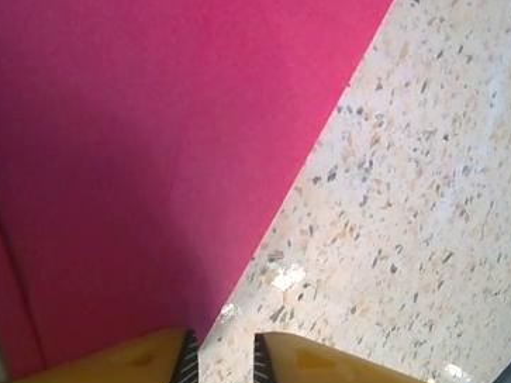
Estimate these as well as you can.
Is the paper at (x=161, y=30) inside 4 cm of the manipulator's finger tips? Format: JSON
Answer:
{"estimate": false}
